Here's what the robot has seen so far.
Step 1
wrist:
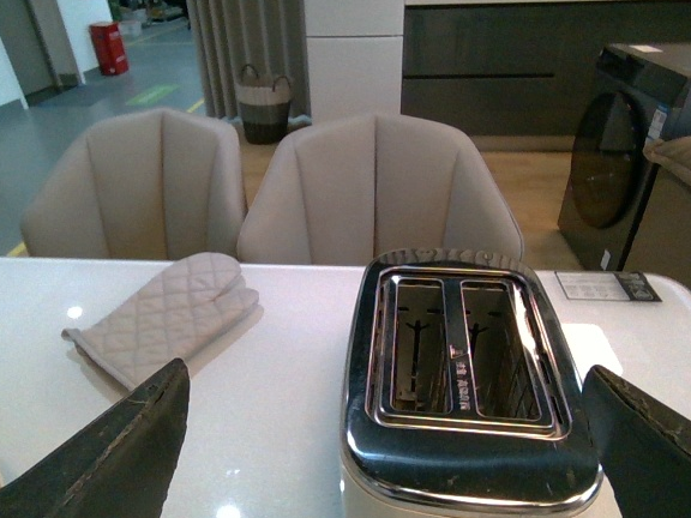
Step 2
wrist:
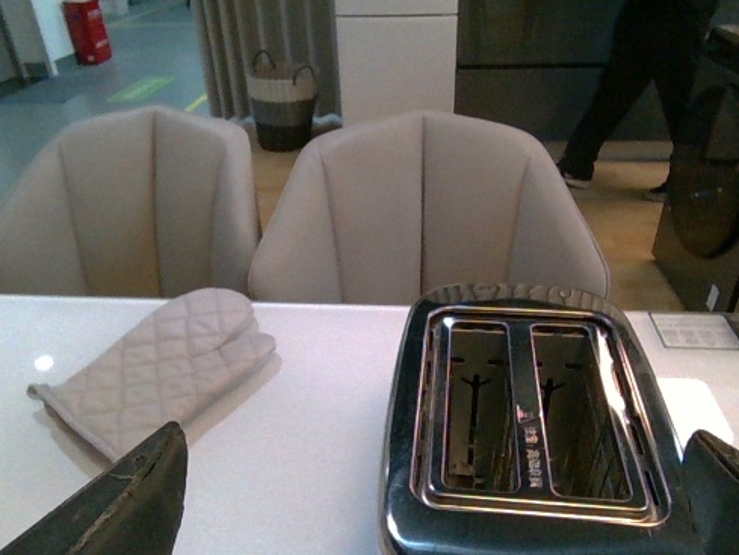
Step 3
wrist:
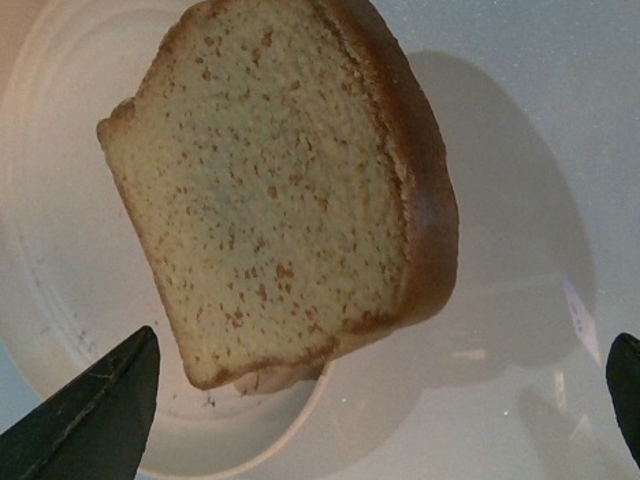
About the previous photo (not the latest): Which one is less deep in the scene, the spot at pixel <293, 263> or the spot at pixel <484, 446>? spot at pixel <484, 446>
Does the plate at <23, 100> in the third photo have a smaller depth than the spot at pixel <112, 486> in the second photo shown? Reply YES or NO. NO
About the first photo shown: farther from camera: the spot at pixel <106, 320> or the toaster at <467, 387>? spot at pixel <106, 320>
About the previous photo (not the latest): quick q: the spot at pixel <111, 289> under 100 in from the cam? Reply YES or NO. YES
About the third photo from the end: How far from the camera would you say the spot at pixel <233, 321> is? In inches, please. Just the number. 24.7
